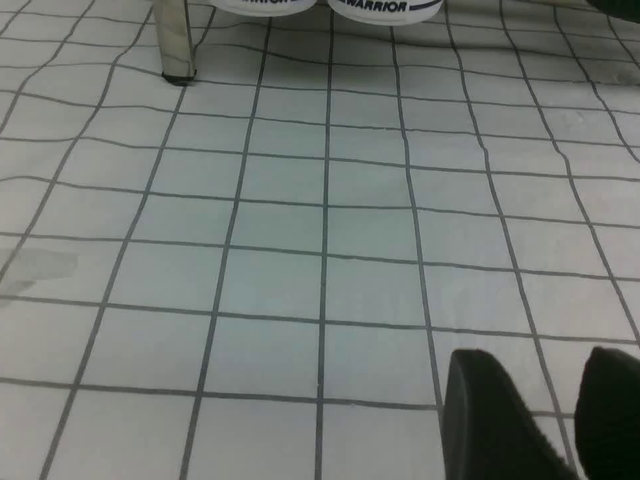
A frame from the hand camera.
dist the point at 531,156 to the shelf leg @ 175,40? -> ~23.3 centimeters
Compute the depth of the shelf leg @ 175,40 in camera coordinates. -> ~38.2 centimeters
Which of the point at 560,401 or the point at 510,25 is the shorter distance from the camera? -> the point at 560,401
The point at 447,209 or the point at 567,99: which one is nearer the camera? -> the point at 447,209
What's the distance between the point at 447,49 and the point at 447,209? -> ~19.0 centimeters
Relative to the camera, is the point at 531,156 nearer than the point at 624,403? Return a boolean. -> false
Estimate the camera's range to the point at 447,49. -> ~46.8 centimeters
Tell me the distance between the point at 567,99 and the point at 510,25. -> ~11.2 centimeters
